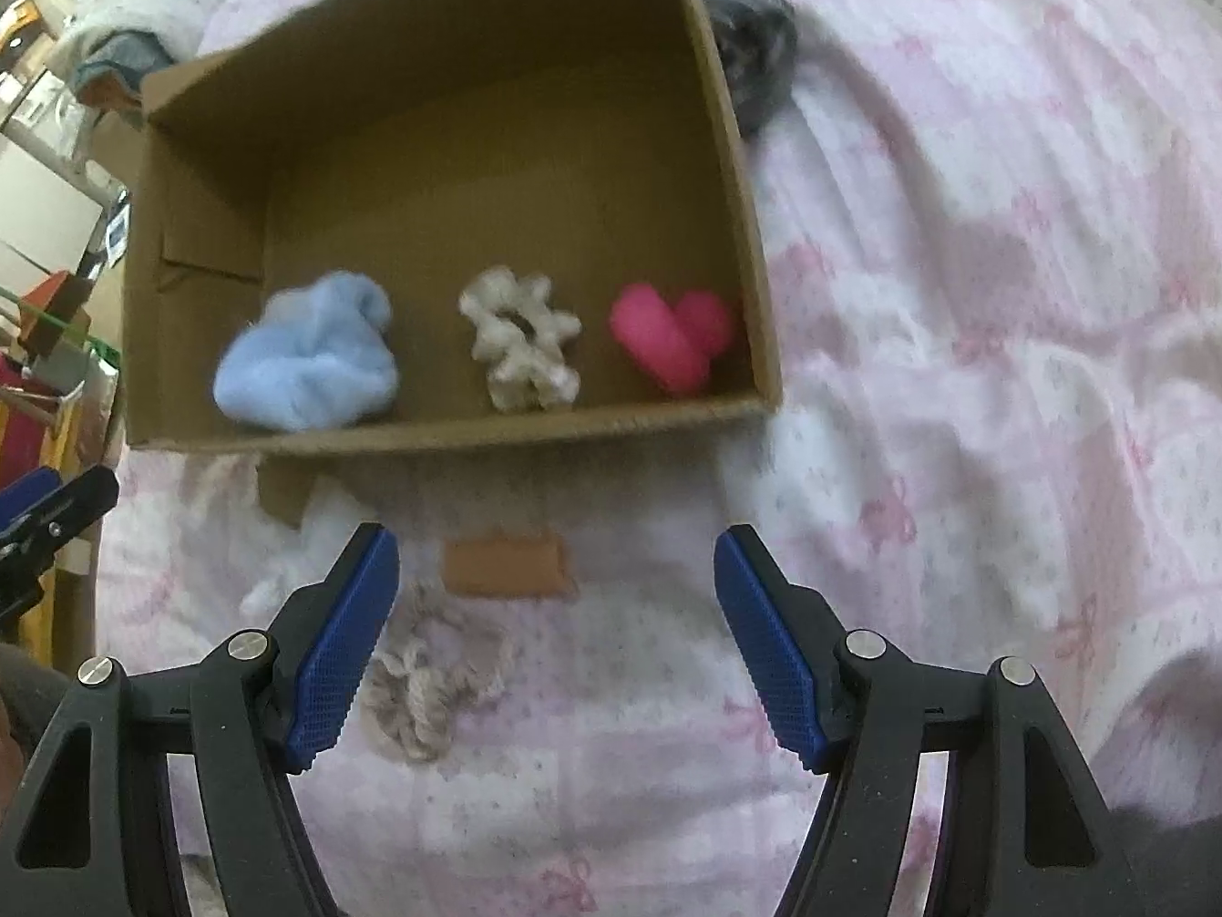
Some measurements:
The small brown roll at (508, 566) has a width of 3 cm.
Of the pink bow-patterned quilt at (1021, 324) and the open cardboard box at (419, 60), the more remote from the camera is the open cardboard box.
